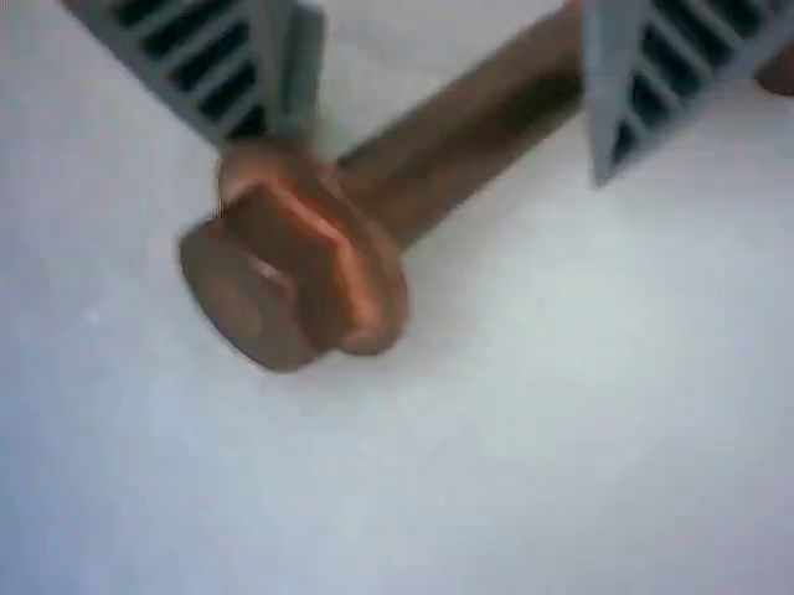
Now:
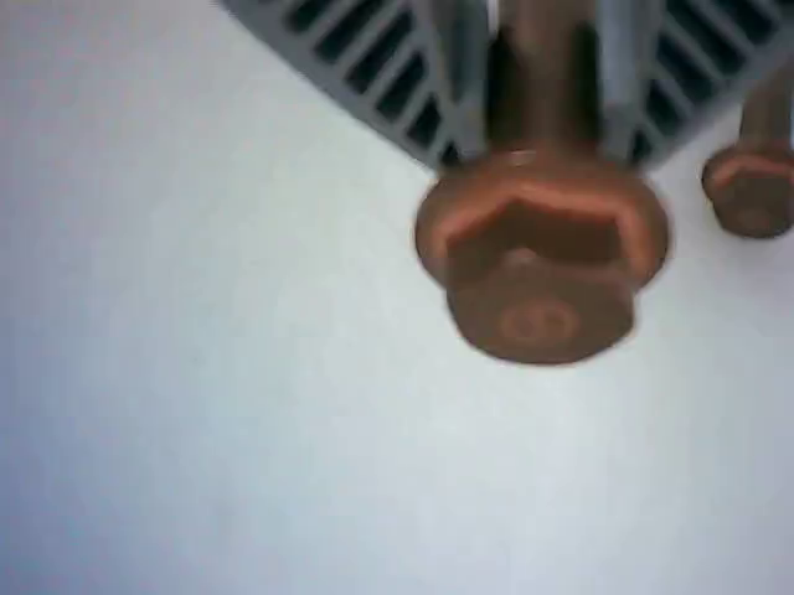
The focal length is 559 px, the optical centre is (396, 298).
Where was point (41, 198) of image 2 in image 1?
out of view
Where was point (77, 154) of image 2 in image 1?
out of view
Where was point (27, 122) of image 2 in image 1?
out of view
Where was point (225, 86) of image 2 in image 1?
out of view
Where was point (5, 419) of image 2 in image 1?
out of view
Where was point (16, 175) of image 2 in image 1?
out of view
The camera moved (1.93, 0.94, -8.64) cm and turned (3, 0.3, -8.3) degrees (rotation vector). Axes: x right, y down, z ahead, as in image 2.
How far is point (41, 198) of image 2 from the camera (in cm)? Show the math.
Match in image 1: out of view, so can't triangulate
Depth by eye ≈ 23.3 cm
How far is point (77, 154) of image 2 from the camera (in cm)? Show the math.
Match in image 1: out of view, so can't triangulate
Depth by eye ≈ 22.4 cm
